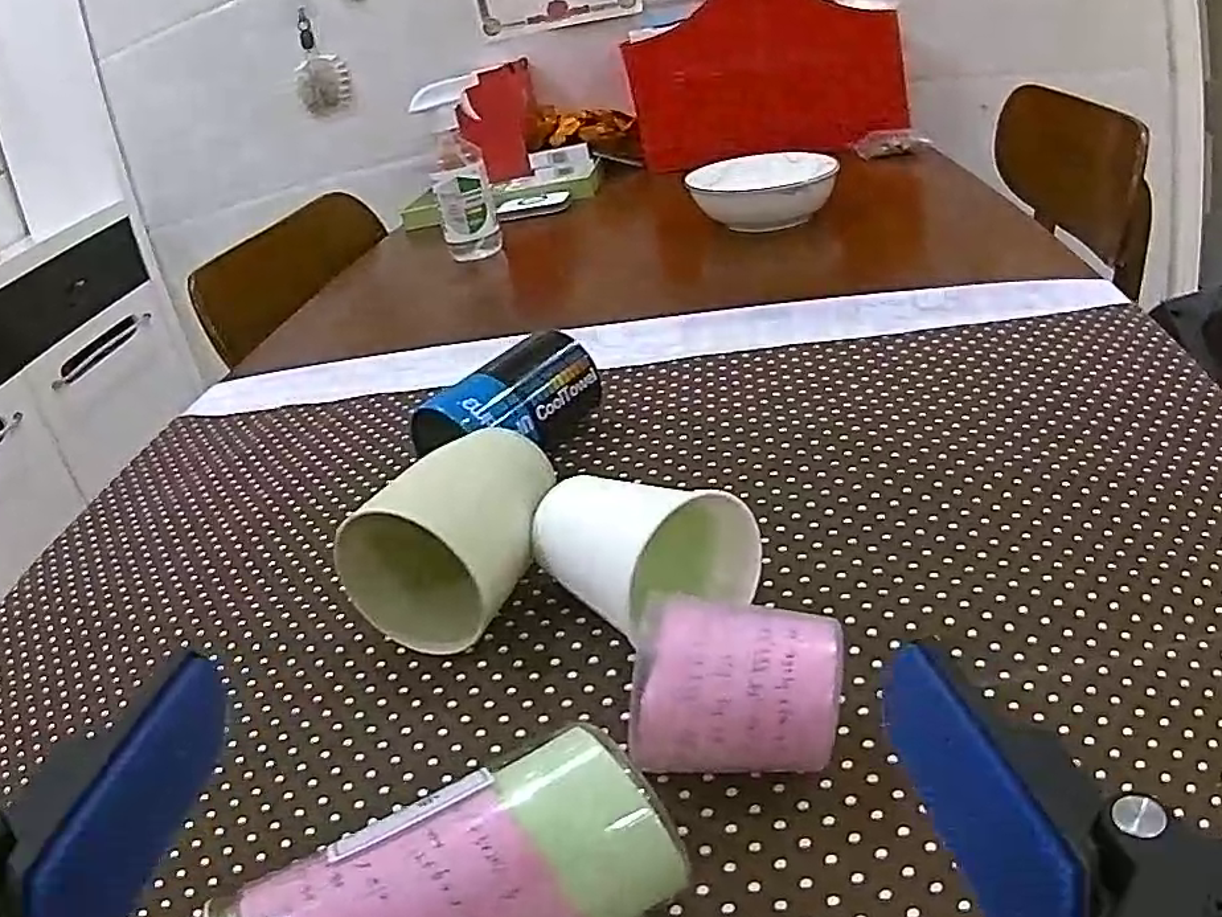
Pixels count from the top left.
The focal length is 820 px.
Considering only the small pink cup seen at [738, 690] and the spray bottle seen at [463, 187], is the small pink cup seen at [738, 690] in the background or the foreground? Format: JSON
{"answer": "the foreground"}
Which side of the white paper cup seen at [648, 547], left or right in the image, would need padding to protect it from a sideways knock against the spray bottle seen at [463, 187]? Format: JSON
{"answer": "left"}
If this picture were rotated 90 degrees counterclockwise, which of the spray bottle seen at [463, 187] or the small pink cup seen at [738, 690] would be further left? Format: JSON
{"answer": "the spray bottle"}
